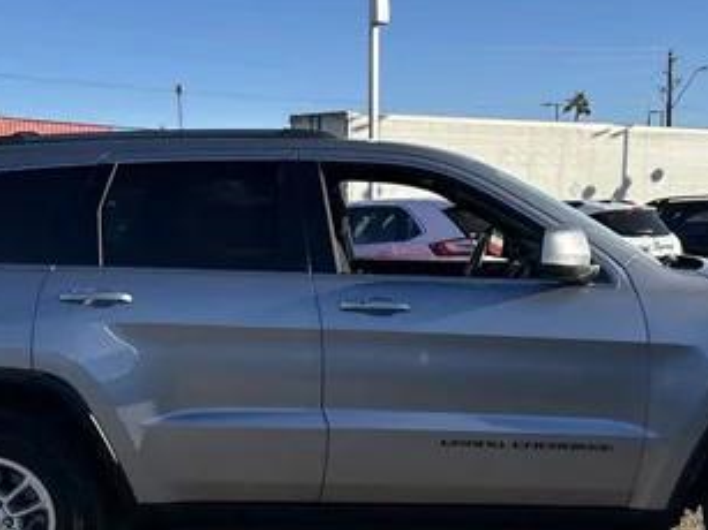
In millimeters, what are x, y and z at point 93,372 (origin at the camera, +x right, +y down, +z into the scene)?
(-988, 408, 4417)

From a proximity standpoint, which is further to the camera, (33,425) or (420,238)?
(420,238)

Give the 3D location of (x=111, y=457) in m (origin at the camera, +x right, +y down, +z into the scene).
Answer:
(-0.93, 0.74, 4.43)

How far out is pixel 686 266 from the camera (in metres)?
4.85

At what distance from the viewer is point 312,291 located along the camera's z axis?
14.7 feet

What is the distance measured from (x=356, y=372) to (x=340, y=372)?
61 millimetres

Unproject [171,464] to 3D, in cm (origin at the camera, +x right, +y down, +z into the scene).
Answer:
(-70, 76, 444)

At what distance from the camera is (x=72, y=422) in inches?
179

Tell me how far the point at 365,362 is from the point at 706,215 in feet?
43.3

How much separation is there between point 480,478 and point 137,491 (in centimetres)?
132

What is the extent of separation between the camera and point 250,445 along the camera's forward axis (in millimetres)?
4420

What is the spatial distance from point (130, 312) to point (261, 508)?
0.91 metres

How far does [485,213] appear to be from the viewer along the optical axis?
15.7ft

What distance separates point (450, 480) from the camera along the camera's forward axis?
442 centimetres

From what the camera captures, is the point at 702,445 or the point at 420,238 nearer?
the point at 702,445

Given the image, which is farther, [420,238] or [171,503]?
[420,238]

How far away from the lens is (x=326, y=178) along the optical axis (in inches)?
186

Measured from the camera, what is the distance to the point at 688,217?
1685 centimetres

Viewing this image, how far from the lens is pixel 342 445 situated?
4408mm

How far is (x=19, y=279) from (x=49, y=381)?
426mm

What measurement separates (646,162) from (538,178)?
15.6 feet
